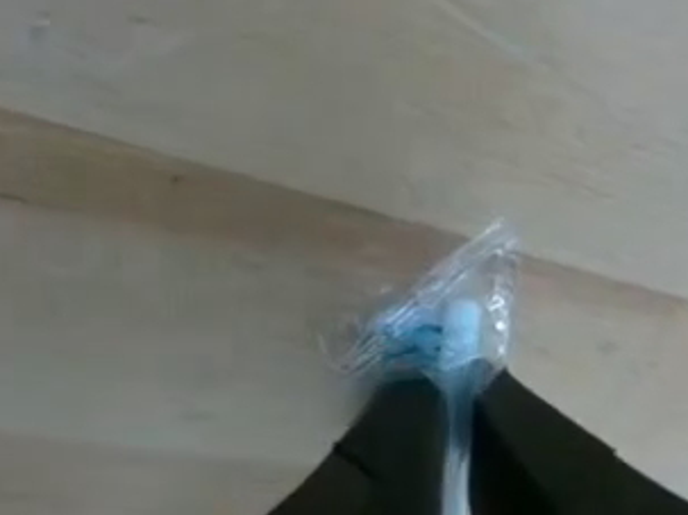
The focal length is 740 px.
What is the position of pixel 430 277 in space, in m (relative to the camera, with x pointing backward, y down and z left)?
(-0.105, 0.003, -0.012)

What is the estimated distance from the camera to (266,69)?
0.085 metres

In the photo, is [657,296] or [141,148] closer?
[141,148]

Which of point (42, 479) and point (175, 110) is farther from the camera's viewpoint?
point (42, 479)

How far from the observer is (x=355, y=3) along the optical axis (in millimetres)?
83

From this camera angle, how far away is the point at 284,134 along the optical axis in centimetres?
8.9

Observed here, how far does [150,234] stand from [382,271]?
31 millimetres

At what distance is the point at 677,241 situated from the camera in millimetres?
111

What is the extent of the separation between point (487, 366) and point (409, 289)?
0.61 inches

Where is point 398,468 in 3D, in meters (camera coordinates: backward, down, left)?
(-0.071, 0.021, -0.005)

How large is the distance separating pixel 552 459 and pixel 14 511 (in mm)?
81

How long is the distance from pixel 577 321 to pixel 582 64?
42mm

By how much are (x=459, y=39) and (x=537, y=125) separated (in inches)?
0.65

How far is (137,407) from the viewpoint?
4.14 inches

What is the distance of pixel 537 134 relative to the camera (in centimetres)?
9.7

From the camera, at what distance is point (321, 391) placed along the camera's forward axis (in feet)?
0.364

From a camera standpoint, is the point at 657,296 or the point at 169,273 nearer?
the point at 169,273

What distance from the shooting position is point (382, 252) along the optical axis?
0.101 meters

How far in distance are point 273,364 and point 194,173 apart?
0.104 ft

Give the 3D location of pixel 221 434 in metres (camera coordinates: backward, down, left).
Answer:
(-0.111, 0.027, 0.018)

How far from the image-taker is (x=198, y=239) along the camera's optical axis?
94mm
